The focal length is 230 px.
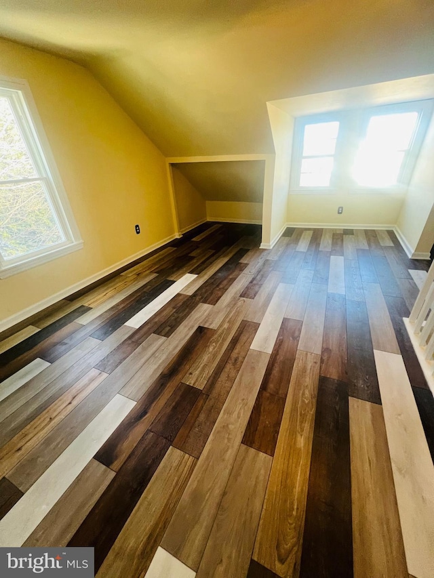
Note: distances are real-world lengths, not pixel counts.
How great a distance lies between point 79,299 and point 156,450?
1865mm

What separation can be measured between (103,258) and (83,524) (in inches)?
96.9

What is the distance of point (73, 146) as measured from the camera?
2.26m

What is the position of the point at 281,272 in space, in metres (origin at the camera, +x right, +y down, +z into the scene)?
(0.76, -0.20, 2.72)

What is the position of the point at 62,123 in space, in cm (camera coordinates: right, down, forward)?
(-144, -154, 213)

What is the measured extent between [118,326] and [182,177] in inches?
119

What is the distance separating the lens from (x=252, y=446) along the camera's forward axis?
1.10 m

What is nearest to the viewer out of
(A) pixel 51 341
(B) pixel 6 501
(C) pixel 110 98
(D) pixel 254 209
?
(B) pixel 6 501

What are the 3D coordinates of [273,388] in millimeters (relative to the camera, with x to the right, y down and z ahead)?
(342, 602, 1384)

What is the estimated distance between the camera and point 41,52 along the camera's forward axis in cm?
188

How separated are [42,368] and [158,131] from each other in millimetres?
2958

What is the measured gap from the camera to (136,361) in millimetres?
1624

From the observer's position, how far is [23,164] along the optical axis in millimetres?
1971

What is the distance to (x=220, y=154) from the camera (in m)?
3.16

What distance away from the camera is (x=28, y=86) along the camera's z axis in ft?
6.07

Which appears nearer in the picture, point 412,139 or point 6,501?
point 6,501

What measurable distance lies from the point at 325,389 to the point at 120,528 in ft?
3.82

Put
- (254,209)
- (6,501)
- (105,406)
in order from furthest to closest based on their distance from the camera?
(254,209), (105,406), (6,501)

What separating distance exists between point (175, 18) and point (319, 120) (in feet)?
9.23

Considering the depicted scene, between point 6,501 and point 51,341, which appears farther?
point 51,341

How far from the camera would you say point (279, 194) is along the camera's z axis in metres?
3.43

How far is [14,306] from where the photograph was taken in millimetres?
2053
